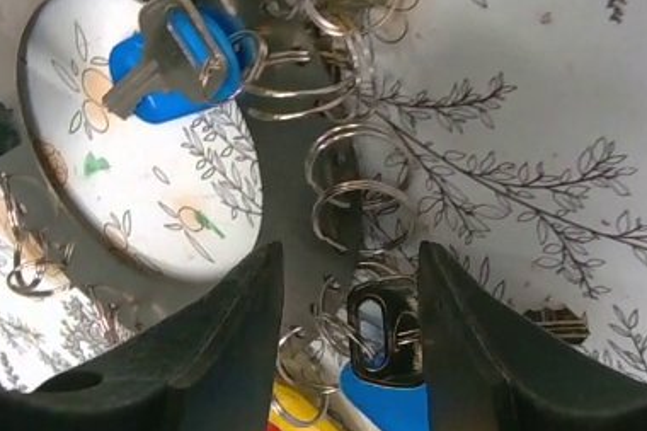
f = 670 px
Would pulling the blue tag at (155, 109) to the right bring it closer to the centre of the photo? Yes
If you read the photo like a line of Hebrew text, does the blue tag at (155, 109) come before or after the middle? After
